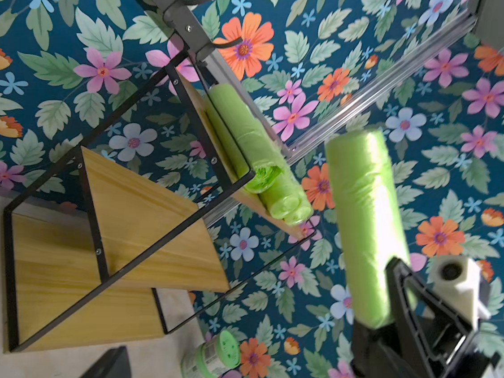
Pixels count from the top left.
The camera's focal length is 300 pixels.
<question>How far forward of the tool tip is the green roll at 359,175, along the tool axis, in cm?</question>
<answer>Ignoring sideways offset, the green roll at 359,175 is ahead of the fingertips along the gripper's axis by 13.3 cm.</answer>
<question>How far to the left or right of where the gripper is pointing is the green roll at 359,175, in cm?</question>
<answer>The TCP must translate sideways to align with the green roll at 359,175, by 7.5 cm to the right.</answer>
